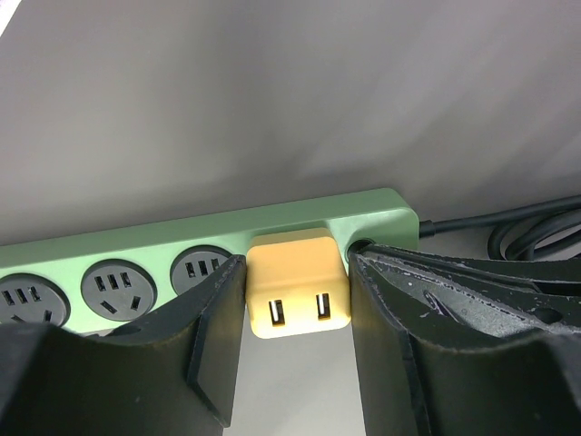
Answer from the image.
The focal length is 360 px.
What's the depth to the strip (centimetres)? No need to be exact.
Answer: 17cm
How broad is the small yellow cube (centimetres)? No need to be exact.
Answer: 4cm
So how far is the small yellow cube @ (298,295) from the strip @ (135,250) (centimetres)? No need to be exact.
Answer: 9cm
